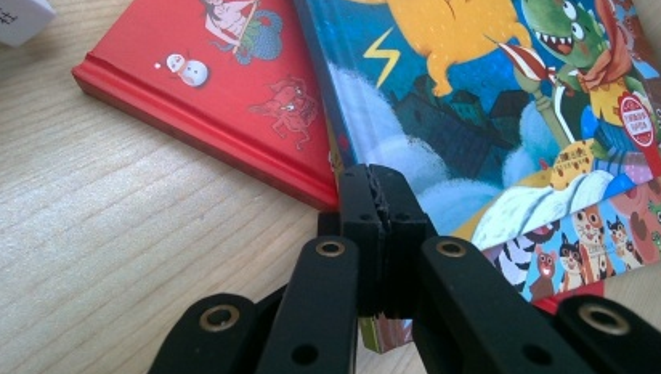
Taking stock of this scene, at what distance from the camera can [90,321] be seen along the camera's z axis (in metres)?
0.098

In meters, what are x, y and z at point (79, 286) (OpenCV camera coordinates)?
(-0.071, 0.028, 0.099)

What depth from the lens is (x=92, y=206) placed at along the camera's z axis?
0.344 ft

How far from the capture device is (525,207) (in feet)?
0.482

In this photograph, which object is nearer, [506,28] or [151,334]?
[151,334]

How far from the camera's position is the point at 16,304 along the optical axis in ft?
0.304

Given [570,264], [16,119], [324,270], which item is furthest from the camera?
[570,264]

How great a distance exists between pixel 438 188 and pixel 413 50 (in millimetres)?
55

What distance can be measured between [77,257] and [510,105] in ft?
0.568

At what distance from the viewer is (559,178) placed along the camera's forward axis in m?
0.162

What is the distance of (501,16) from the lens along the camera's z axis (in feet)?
0.548

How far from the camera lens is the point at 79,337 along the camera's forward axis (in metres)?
0.096

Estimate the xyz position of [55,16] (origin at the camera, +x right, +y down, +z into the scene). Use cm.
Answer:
(-8.1, -5.0, 10.3)

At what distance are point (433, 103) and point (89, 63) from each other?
4.53 inches

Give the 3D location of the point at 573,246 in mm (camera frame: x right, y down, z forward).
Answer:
(115, 28, 162)

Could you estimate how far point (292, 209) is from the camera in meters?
0.130

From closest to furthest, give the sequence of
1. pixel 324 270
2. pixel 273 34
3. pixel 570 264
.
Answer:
pixel 324 270 → pixel 273 34 → pixel 570 264

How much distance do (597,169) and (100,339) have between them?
223mm

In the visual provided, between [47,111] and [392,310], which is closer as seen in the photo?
[392,310]

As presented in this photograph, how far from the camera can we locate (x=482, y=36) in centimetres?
15.8

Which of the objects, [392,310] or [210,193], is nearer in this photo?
[392,310]

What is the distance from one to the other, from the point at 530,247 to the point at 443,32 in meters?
0.099

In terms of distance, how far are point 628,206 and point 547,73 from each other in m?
0.089
